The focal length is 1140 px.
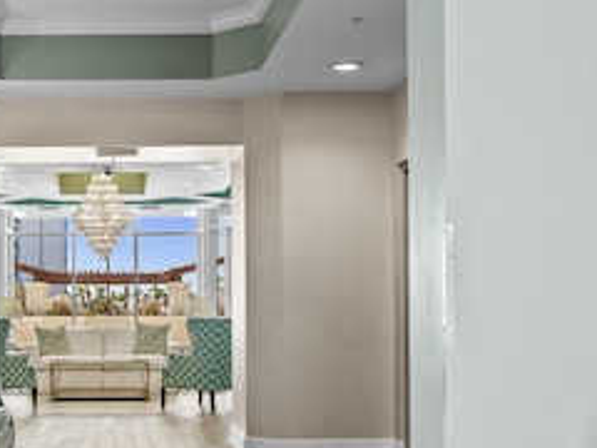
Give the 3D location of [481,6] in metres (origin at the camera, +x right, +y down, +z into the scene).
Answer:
(0.52, -0.62, 3.49)

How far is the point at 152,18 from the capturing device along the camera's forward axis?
7452 mm

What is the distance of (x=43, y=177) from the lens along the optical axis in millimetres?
15107

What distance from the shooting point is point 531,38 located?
11.5ft

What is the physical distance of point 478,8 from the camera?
11.4 feet

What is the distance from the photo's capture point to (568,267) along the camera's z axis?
11.3 ft

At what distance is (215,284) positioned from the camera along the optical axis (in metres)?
17.2

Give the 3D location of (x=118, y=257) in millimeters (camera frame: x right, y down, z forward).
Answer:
(-2855, 522, 17912)

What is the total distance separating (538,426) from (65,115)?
219 inches

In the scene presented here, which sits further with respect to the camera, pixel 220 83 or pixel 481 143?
pixel 220 83

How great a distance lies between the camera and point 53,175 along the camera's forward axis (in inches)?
606

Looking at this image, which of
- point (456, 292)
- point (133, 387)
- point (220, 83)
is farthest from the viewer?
point (133, 387)

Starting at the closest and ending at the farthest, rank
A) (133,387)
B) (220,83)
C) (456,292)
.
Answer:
(456,292)
(220,83)
(133,387)

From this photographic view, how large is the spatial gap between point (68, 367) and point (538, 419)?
9.53 m

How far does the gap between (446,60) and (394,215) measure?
15.5 feet

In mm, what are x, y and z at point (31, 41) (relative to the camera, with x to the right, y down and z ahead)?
(-1763, -1210, 7474)

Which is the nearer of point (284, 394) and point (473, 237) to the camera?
point (473, 237)

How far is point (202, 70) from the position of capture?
25.1ft

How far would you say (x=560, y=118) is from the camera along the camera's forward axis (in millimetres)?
3499

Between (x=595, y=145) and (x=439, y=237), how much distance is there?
0.51 m

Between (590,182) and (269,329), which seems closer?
(590,182)

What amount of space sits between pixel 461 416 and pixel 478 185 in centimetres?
67

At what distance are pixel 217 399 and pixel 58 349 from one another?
197 centimetres
